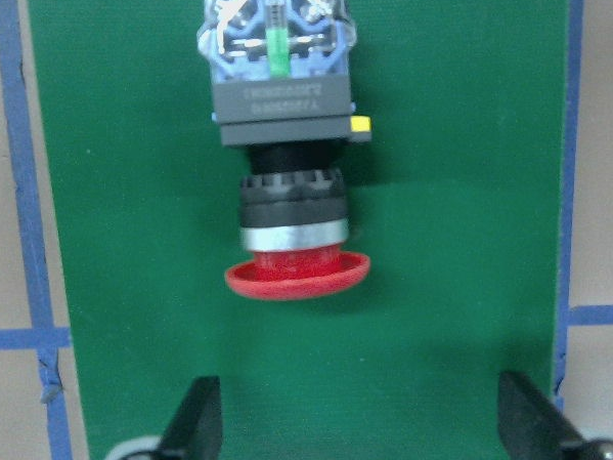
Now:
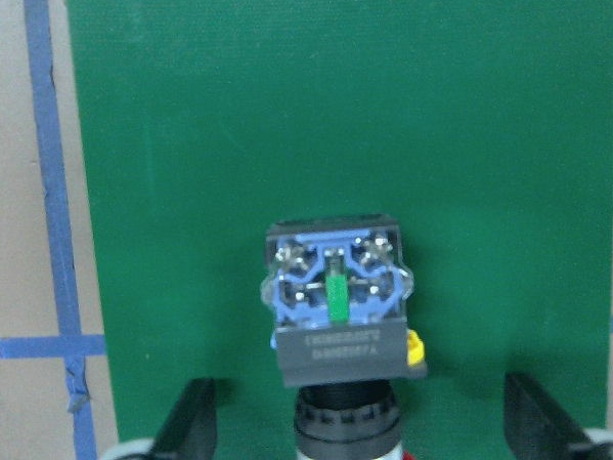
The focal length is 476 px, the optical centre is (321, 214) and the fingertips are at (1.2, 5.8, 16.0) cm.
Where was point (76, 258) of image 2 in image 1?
[46, 250]
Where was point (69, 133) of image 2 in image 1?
[39, 128]
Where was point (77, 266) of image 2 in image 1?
[48, 259]
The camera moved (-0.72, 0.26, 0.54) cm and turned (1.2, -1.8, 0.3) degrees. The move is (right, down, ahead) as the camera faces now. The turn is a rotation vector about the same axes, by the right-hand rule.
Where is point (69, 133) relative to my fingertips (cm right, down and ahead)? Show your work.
Same point in image 1: (39, 128)
Lens distortion: small
With the camera's turn undone = (39, 128) rotated by (-1.2, 1.8, -0.3) degrees = (59, 141)
Shift in x = 59 - 69 = -10 px
Pixels from centre = 59 - 321 = -262 px
Depth = (focal length * move right - pixels from centre * move ahead) / shift = (476 * (-0.72) - (-262) * 0.54) / (-10) = (-342.72 - (-141.48)) / (-10) = -201.24 / (-10) = 20.1 cm
Right of the camera = (x - centre x) * depth / focal length = (69 - 321) * 20.1 / 476 = -10.6 cm
Down from the camera = (y - centre y) * depth / focal length = (133 - 214) * 20.1 / 476 = -3.4 cm
Offset = (right, down, depth) - fingertips = (-10.6, -3.4, 20.1) - (1.2, 5.8, 16.0) = (-11.8, -9.2, 4.1) cm
If I closed now, would that point be between the fingertips? no
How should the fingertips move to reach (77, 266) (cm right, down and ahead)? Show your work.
Same point in image 1: (48, 259)
Lens distortion: small
With the camera's turn undone = (48, 259) rotated by (-1.2, 1.8, -0.3) degrees = (67, 270)
Shift in x = 67 - 77 = -10 px
Pixels from centre = 67 - 321 = -254 px
Depth = (focal length * move right - pixels from centre * move ahead) / shift = (476 * (-0.72) - (-254) * 0.54) / (-10) = (-342.72 - (-137.16)) / (-10) = -205.56 / (-10) = 20.6 cm
Right of the camera = (x - centre x) * depth / focal length = (77 - 321) * 20.6 / 476 = -10.6 cm
Down from the camera = (y - centre y) * depth / focal length = (266 - 214) * 20.6 / 476 = 2.3 cm
Offset = (right, down, depth) - fingertips = (-10.6, 2.3, 20.6) - (1.2, 5.8, 16.0) = (-11.8, -3.5, 4.6) cm
If I closed now, would that point be between the fingertips? no
